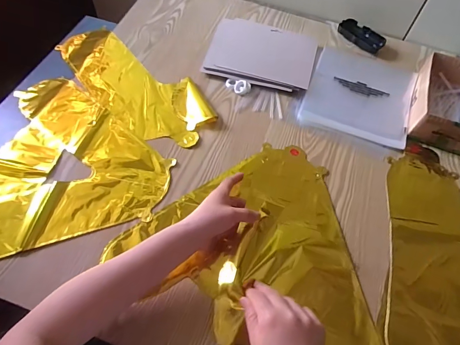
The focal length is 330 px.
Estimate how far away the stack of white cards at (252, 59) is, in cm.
71.3
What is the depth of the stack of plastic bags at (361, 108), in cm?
67.5
